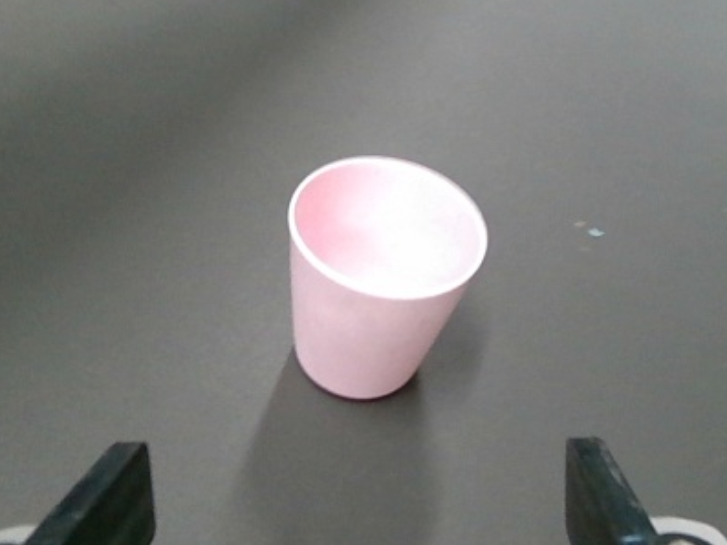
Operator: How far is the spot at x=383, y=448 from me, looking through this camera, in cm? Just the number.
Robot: 29.8
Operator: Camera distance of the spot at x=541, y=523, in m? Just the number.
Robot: 0.285
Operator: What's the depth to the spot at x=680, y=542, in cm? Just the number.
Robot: 11.0
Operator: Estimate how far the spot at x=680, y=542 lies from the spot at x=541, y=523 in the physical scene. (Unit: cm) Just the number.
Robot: 18.6
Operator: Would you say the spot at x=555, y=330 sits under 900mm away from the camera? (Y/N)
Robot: Y
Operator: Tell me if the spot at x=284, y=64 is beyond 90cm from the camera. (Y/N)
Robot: N
